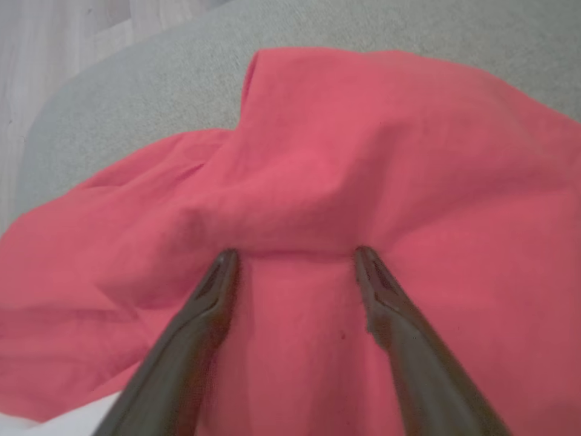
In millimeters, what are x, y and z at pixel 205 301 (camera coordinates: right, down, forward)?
(-24, 23, 82)

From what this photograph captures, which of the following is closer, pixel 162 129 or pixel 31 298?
pixel 31 298

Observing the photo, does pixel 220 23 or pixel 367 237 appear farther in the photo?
pixel 220 23

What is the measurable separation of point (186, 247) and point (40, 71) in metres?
1.195

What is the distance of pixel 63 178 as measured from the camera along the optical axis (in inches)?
8.93

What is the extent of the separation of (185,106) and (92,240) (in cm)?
13.3

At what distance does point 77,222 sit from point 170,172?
0.044 meters

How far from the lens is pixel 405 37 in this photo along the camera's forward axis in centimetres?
18.7

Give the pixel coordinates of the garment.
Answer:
(422, 152)

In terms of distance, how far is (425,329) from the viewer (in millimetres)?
69

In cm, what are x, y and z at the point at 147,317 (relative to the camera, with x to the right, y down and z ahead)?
(-5.5, 3.8, 11.2)

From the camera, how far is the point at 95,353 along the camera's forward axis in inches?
4.45

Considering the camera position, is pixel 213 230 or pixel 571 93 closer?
pixel 213 230

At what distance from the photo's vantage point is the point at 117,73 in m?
0.260

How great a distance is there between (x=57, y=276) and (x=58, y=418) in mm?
54

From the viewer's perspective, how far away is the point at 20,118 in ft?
2.813

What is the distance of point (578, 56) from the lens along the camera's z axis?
156 mm

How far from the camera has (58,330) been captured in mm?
118
